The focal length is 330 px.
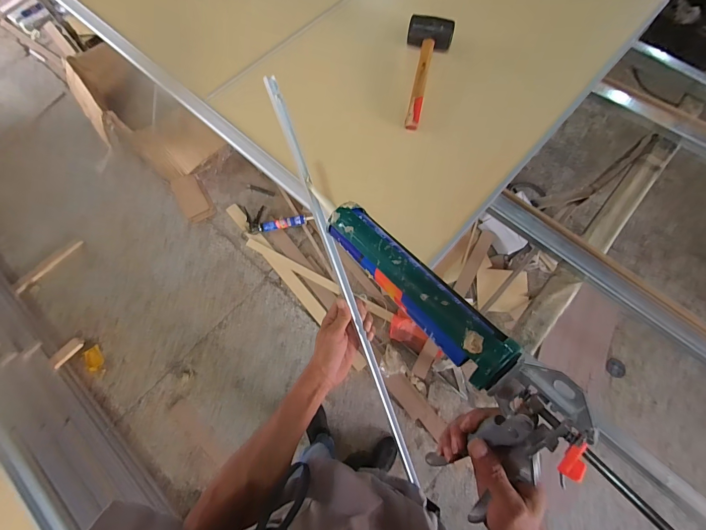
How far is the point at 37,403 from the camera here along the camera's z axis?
3.913 feet

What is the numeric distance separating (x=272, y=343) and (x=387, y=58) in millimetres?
1247

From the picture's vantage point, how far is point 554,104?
75.2 cm

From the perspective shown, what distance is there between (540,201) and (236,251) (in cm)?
165.3

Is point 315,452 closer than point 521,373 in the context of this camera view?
No

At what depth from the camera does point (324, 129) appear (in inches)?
36.35

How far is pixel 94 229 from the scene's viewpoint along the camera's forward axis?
5.941 ft

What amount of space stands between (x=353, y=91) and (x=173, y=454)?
158.2cm

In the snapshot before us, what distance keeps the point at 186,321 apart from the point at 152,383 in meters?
0.301

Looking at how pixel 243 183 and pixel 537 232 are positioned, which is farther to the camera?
pixel 243 183

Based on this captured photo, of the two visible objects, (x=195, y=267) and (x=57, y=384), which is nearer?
(x=57, y=384)

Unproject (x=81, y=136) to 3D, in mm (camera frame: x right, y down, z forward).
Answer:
(-1576, -747, 1933)

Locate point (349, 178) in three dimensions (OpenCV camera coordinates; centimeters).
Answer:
(-0.9, -24.2, 93.2)

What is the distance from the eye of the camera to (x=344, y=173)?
93.7 cm

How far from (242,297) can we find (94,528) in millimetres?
1375

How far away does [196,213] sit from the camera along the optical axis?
1.787 metres

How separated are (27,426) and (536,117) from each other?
1.749 metres

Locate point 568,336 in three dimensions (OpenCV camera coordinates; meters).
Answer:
(1.051, 0.347, 1.623)

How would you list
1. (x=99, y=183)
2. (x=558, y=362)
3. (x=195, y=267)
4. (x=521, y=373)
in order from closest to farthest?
(x=521, y=373) < (x=558, y=362) < (x=195, y=267) < (x=99, y=183)

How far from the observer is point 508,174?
73.5 centimetres

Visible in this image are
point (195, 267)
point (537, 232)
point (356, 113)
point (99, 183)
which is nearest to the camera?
point (537, 232)

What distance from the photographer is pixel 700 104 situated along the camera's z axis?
986 millimetres

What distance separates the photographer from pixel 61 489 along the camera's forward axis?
1027 mm
